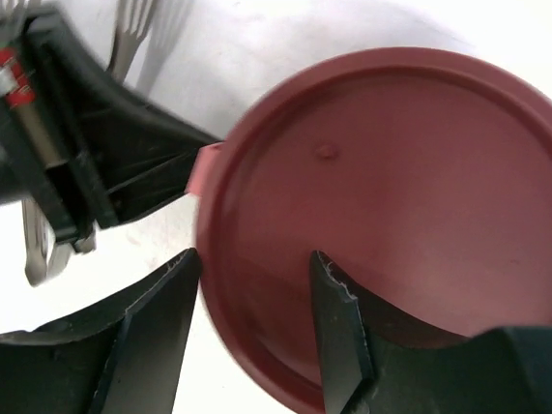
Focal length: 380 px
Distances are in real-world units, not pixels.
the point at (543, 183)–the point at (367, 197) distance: 0.06 meters.
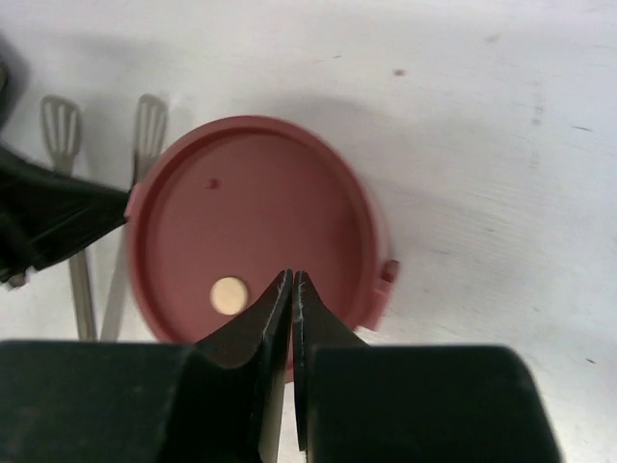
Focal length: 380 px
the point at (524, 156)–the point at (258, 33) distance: 0.25 meters.
